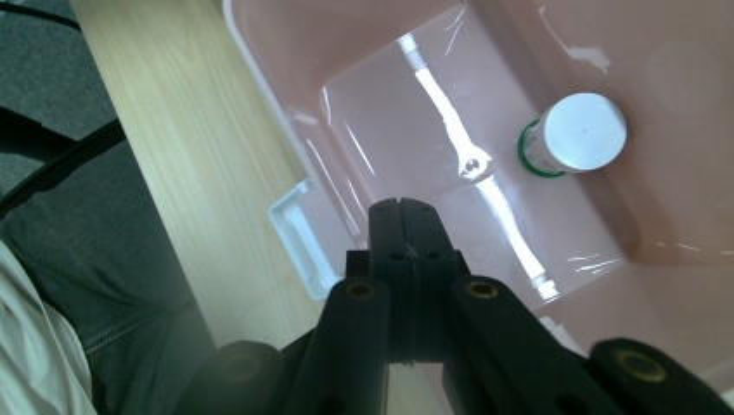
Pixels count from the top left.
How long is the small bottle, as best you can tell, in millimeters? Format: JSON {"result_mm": 62}
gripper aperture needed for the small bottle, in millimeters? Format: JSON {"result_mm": 38}
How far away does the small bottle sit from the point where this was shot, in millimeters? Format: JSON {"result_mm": 191}
